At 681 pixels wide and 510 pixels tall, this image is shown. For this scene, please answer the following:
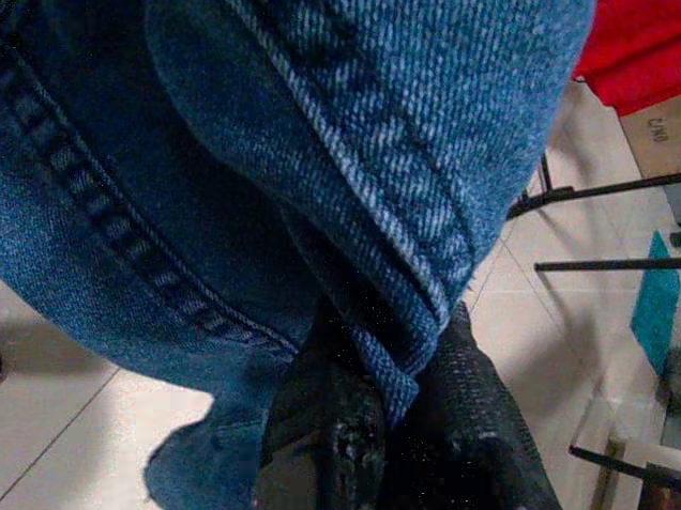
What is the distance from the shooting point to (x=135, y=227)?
0.349 ft

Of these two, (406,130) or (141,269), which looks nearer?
(406,130)

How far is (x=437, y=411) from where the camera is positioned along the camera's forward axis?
0.188 feet

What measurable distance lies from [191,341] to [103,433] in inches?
25.77

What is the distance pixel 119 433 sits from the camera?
65.9cm

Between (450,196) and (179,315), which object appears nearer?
(450,196)

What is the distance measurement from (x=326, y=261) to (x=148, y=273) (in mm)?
69

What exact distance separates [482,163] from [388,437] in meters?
0.04

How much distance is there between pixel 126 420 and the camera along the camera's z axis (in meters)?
0.66

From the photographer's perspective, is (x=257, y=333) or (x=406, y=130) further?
(x=257, y=333)

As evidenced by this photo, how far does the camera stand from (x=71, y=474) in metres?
0.63

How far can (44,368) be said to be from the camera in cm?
62.1

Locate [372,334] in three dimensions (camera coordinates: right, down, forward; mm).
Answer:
(4, 11, 61)

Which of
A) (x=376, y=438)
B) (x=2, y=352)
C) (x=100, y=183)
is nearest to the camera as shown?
(x=376, y=438)

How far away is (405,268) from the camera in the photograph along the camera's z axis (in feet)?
0.21

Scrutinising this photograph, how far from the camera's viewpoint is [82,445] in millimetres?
634

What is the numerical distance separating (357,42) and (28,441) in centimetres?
75.9

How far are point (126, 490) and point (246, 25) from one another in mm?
789

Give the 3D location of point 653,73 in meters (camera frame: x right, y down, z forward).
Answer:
(0.682, -0.397, 0.937)

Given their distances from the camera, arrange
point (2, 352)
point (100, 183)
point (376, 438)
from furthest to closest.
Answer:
point (2, 352)
point (100, 183)
point (376, 438)

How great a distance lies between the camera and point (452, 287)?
0.210 feet

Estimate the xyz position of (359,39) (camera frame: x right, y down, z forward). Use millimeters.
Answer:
(2, -27, 53)
